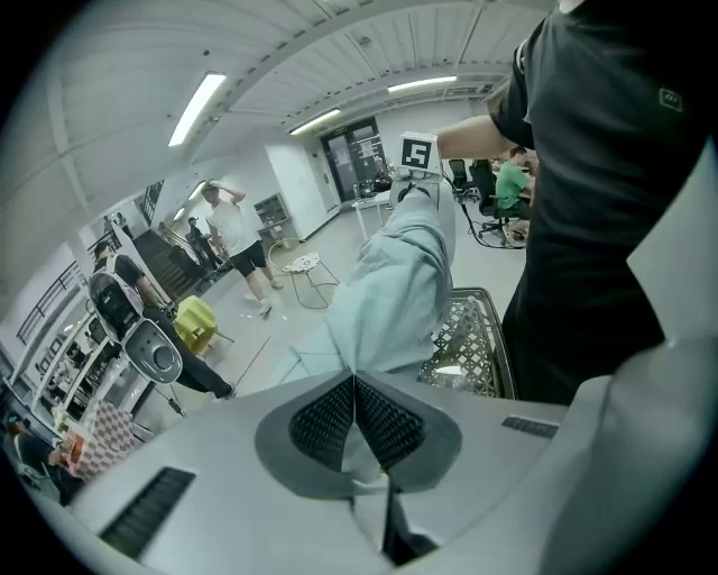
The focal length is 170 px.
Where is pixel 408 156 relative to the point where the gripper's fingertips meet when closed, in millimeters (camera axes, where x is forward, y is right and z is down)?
(153, 92, -300)

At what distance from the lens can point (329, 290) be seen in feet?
6.88

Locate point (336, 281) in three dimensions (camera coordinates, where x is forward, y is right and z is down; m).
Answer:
(2.206, -0.256, -0.084)

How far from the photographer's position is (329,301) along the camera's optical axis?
1920 mm

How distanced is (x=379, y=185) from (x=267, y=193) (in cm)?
261.2

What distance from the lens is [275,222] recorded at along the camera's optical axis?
364.6 cm

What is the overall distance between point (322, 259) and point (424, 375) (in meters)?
2.64

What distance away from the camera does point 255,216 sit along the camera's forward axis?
12.587 ft

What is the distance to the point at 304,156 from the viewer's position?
3829 millimetres

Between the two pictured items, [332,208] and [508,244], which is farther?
[332,208]

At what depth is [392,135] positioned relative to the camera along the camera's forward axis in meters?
3.88

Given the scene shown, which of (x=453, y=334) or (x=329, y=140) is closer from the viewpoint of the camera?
(x=453, y=334)

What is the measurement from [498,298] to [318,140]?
6158 mm

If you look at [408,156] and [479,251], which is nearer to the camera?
[408,156]

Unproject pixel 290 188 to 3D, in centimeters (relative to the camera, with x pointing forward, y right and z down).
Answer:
(345.5, -151.7, -231.5)

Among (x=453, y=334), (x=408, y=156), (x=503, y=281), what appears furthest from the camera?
(x=503, y=281)

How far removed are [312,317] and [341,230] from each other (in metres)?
2.67

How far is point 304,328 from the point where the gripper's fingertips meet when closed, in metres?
1.71

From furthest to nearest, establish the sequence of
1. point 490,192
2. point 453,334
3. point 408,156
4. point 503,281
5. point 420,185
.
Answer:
point 490,192, point 503,281, point 453,334, point 420,185, point 408,156

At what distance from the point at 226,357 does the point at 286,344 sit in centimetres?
85.5

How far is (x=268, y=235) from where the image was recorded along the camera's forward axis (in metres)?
3.80

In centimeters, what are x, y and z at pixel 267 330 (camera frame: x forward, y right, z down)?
(179.5, -101.3, 49.7)

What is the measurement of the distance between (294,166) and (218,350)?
165.39 inches

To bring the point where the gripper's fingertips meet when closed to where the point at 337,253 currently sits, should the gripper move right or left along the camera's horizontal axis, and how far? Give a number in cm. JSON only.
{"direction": "left", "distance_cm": 32.8}

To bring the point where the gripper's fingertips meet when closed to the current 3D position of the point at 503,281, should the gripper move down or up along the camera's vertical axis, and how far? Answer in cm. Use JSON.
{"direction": "up", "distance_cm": 12.1}

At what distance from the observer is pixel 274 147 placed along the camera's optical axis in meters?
2.90

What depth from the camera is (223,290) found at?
3055 millimetres
